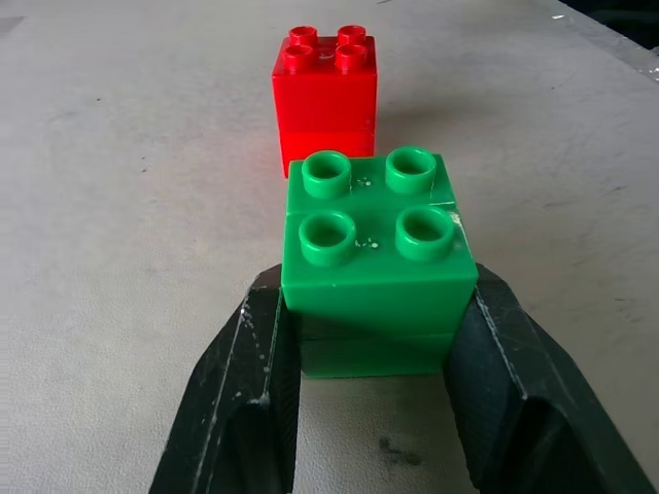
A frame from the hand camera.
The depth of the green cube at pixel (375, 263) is 7 cm.
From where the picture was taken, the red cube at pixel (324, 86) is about 11 cm away.
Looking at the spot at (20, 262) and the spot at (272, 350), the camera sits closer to the spot at (272, 350).
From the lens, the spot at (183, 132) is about 17 cm away.
